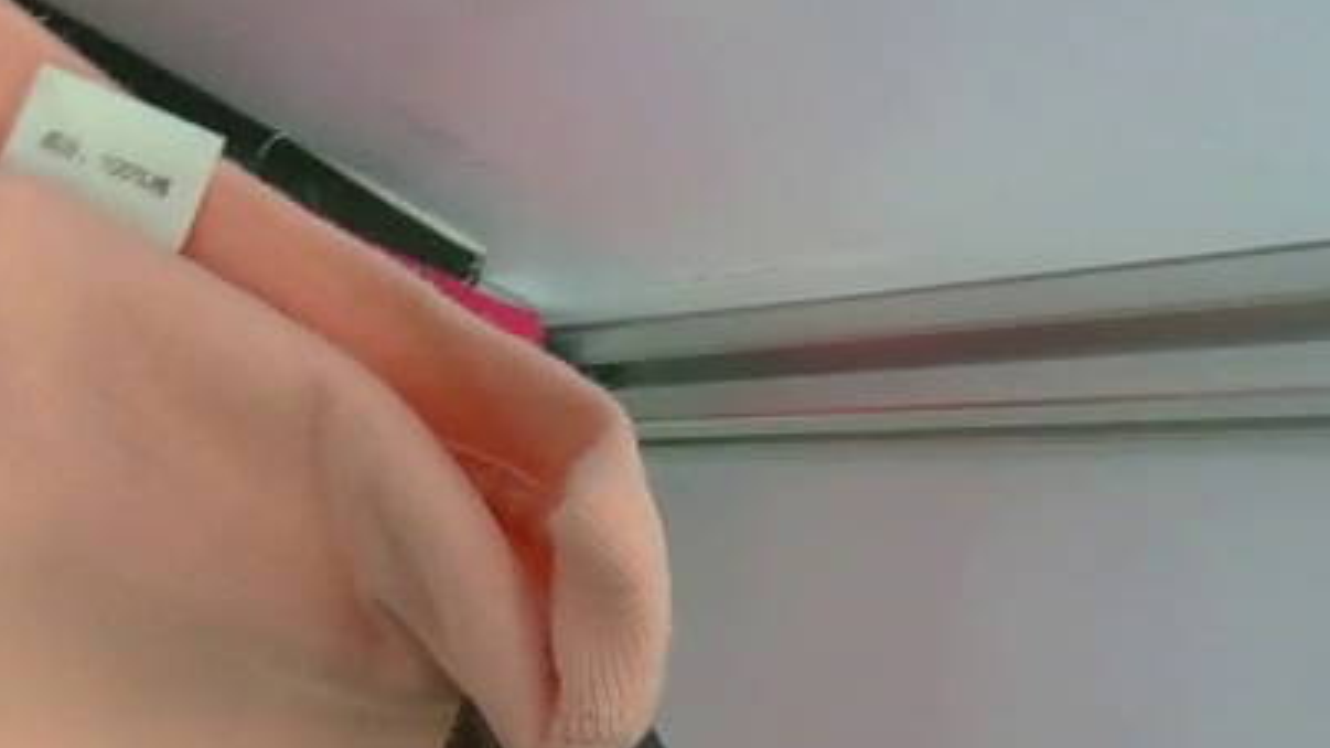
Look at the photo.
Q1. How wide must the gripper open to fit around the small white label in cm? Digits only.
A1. 1.3

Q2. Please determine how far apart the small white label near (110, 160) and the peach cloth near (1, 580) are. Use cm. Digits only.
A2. 5.3

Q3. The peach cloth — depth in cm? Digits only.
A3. 16.0

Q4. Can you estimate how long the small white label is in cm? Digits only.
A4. 2.4

